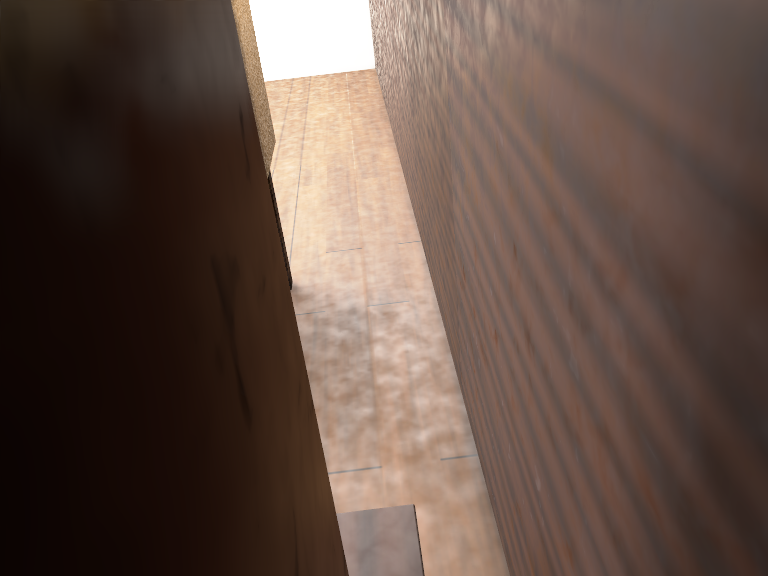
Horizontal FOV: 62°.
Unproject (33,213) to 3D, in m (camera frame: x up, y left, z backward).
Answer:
(0.009, 0.042, -0.077)

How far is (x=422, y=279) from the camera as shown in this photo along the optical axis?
6.870ft

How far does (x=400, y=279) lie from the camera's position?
6.915ft

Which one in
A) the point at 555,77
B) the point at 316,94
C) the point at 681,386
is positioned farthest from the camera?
the point at 316,94

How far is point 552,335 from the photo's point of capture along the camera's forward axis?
53.9 cm

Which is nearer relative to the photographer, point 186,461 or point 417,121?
point 186,461

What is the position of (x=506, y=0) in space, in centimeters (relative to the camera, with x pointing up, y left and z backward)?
(24.8, -10.6, -55.6)

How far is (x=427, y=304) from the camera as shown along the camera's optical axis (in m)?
1.965

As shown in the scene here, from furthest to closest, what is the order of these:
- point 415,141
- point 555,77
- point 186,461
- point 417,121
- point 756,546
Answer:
point 415,141
point 417,121
point 555,77
point 756,546
point 186,461

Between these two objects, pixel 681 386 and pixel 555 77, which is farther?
pixel 555 77

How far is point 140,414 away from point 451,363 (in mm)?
1633

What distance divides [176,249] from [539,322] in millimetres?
484

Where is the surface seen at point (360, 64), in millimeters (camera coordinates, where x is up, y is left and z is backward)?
(1627, 171, -4688)

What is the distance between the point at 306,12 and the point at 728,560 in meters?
4.717

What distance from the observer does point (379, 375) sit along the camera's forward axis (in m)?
1.698

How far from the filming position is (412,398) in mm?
1608

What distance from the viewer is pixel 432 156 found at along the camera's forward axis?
161.1 centimetres

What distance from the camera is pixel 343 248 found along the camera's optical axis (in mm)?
2335

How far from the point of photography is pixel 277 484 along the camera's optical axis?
0.208m

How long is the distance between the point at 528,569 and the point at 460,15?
679 mm

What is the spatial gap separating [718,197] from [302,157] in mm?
3068

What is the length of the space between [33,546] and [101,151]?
58mm

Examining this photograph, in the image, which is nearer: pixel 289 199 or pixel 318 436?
pixel 318 436
